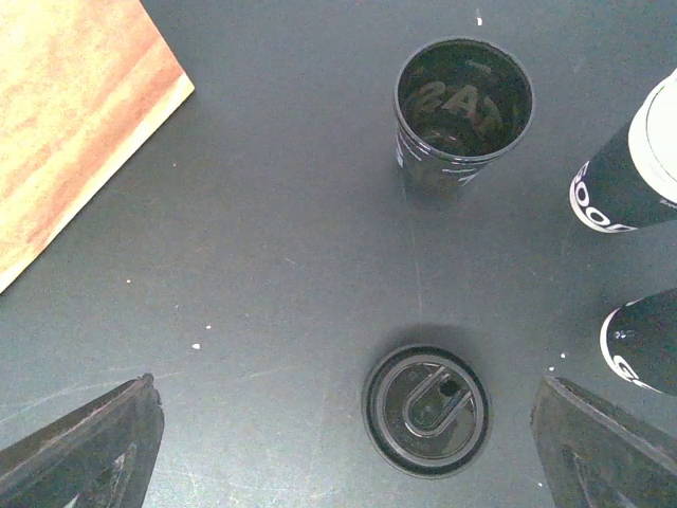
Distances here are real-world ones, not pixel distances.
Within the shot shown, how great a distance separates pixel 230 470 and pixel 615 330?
0.303 metres

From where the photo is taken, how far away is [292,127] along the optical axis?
1.204ft

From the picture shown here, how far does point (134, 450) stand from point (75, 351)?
30.0 centimetres

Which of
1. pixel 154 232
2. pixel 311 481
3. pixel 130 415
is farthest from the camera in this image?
pixel 154 232

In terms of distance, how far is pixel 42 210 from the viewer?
32.2 cm

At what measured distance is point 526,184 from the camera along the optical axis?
350 millimetres

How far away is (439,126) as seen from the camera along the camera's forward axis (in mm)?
346

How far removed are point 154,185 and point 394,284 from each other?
22.2 cm

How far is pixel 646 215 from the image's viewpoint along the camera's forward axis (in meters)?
0.279

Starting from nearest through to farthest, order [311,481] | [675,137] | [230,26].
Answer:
[675,137], [311,481], [230,26]

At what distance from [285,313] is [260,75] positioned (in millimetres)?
219

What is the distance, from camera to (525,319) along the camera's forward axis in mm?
326

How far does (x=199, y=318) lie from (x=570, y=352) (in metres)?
0.294

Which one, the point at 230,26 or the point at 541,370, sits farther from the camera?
the point at 230,26

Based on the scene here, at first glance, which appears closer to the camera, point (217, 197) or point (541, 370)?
point (541, 370)

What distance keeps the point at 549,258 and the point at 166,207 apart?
323 millimetres

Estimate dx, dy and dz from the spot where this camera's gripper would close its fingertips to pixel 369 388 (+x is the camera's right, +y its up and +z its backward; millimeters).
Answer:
(23, -63, -203)

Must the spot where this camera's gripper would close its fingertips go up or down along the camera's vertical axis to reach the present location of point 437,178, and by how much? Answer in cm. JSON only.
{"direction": "up", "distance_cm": 8.8}

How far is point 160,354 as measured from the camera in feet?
1.076

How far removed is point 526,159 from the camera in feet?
1.163

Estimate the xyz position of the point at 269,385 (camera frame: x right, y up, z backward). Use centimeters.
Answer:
(-5.0, -10.1, -32.1)

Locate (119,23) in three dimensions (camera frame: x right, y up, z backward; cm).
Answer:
(-14.7, 15.8, -28.0)

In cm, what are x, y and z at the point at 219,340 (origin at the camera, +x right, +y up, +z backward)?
(-9.1, -6.8, -32.9)

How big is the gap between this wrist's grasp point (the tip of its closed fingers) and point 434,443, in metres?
0.204

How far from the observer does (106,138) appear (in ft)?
1.083

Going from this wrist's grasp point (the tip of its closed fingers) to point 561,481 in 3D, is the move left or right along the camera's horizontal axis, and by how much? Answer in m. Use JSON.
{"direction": "right", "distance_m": 0.043}
